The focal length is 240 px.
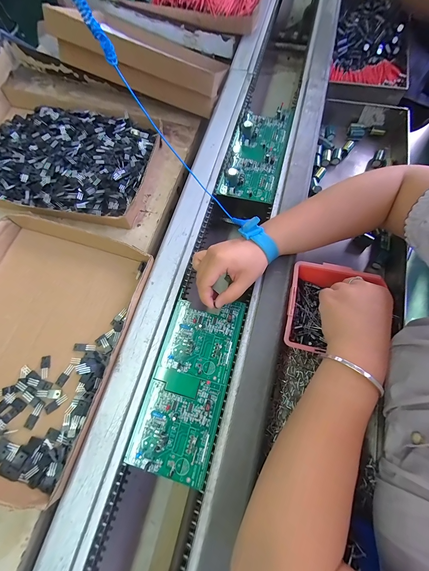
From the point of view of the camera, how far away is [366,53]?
554 millimetres

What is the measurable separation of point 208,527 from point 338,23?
95.9cm

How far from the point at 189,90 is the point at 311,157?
0.260 m

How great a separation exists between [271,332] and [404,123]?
1.629 ft

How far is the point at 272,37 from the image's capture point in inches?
26.46

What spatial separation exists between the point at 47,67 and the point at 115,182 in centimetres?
35.0

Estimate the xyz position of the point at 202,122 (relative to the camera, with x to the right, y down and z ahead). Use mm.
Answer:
(-25, -334, 489)

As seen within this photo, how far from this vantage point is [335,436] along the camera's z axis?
0.668ft

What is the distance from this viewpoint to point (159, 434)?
0.285 m

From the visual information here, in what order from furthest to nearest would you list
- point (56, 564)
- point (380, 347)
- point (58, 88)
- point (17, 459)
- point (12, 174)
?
point (58, 88) > point (12, 174) > point (17, 459) > point (56, 564) > point (380, 347)

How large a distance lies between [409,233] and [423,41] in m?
0.702

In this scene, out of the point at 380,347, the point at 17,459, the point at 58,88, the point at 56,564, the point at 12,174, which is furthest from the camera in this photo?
the point at 58,88

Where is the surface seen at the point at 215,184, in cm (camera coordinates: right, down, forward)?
(0.2, -17.1, 40.6)

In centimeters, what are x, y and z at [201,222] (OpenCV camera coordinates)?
(-2.2, -10.0, 38.4)

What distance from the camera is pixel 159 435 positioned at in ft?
0.933

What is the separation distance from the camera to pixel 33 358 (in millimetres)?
316

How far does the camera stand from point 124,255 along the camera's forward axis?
0.379 m

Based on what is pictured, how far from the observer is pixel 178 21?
0.543 metres

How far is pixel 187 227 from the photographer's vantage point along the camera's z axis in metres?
0.367

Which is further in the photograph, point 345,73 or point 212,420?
point 345,73

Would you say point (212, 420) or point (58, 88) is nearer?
point (212, 420)

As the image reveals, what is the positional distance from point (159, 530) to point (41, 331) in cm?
32.7

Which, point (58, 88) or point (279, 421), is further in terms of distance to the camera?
point (58, 88)
